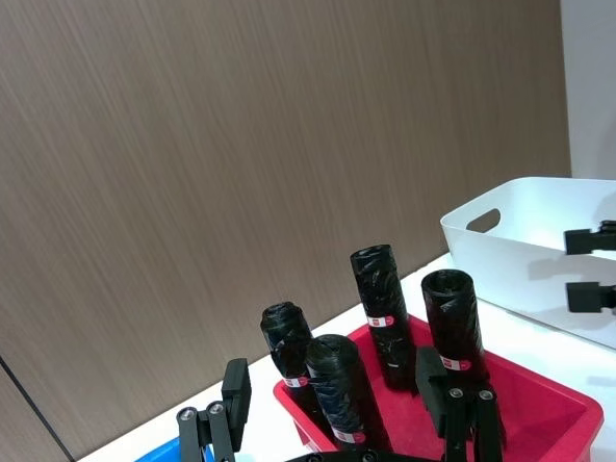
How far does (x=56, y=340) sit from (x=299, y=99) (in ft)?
1.394

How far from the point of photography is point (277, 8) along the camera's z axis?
535mm

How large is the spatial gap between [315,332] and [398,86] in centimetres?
39.7

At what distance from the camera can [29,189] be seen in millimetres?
452

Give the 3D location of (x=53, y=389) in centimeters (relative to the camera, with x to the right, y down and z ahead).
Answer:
(-29.6, 18.4, 47.7)

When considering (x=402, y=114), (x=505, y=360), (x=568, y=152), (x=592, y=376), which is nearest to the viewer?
(x=505, y=360)

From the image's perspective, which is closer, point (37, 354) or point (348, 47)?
point (37, 354)

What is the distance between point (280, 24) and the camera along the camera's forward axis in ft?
1.773

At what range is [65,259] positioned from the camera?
0.471 metres

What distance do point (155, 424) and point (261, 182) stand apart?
1.119 feet

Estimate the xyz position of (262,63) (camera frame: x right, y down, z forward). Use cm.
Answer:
(-5.9, -22.0, 53.9)

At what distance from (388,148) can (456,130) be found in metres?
0.142

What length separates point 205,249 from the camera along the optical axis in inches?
21.15

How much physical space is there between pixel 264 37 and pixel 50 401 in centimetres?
51.5

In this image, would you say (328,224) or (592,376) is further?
(328,224)

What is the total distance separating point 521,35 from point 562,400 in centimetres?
66.0

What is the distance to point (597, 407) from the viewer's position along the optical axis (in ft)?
0.952

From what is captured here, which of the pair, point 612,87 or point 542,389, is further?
point 612,87

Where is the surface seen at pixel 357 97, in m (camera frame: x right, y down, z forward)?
(0.073, -0.197, 0.601)

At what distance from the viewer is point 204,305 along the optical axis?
0.544m

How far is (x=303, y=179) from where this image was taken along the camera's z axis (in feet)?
1.916

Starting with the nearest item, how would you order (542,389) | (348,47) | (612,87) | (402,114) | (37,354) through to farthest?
(542,389) < (37,354) < (348,47) < (402,114) < (612,87)

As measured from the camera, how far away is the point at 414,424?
409 millimetres
